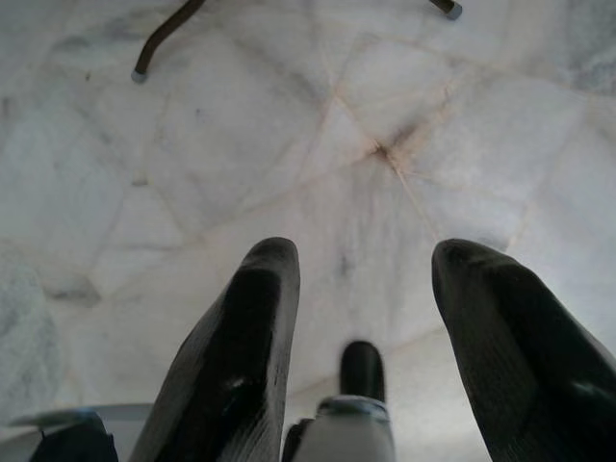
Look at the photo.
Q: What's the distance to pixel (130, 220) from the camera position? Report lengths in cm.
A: 76.9
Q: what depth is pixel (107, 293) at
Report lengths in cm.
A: 74.0
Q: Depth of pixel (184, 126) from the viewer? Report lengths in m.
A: 0.799
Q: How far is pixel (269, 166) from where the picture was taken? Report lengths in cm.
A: 73.6
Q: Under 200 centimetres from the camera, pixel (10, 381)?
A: Yes.
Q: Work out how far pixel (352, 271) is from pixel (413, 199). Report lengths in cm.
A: 16.6
